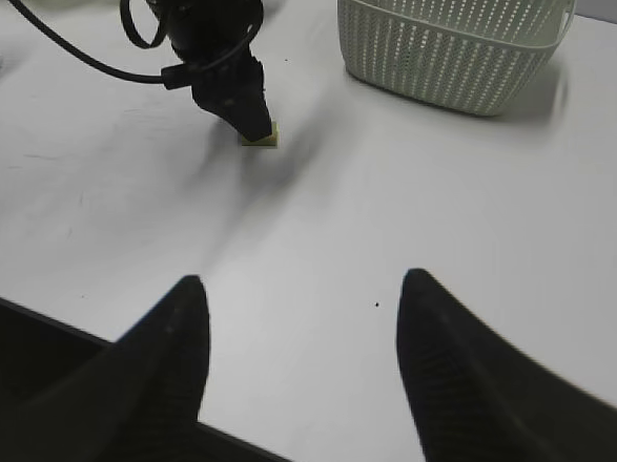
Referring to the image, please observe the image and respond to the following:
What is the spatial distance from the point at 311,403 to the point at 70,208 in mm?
242

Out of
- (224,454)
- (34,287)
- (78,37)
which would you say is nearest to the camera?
(224,454)

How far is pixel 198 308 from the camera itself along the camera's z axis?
0.11 meters

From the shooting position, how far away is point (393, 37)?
44.8cm

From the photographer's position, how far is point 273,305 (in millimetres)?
369

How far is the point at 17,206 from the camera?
41.2cm

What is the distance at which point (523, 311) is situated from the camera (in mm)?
372

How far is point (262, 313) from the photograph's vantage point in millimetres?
365

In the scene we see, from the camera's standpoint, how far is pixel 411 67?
0.47m

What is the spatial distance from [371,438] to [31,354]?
98.4cm

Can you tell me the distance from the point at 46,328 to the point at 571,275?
0.38 meters

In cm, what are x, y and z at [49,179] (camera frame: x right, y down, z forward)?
(-21.3, -4.3, 42.8)

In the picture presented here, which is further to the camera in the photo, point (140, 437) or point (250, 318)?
point (250, 318)

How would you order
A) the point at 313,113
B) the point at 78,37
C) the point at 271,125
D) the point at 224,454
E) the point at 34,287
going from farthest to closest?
1. the point at 78,37
2. the point at 313,113
3. the point at 271,125
4. the point at 34,287
5. the point at 224,454

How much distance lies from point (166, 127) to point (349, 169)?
0.17 metres

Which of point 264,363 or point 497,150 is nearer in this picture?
point 264,363

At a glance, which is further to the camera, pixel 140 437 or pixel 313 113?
pixel 313 113

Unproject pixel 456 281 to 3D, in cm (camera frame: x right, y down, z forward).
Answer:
(11.0, 3.8, 38.4)

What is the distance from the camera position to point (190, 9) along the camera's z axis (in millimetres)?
319

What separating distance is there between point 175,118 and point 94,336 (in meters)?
0.21

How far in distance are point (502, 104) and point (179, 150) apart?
0.30 metres

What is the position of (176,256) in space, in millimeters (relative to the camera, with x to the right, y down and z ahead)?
(-99, 19, 390)

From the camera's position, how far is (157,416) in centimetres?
8.4
